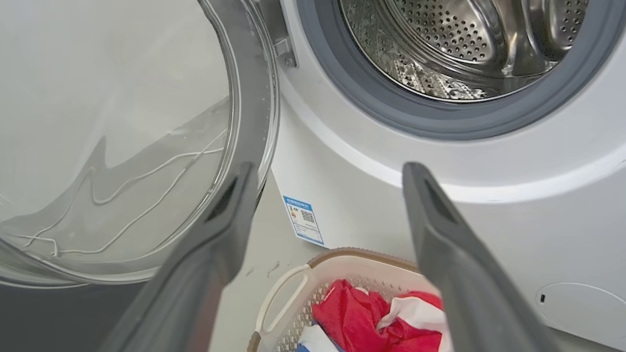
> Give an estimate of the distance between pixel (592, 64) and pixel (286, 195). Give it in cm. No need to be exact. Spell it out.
Fifty-one centimetres
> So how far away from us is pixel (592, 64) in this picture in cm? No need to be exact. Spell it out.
Thirty-one centimetres
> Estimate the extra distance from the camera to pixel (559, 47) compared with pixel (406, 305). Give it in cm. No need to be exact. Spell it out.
Twelve centimetres
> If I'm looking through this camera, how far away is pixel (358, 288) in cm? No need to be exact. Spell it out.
Fifty-six centimetres
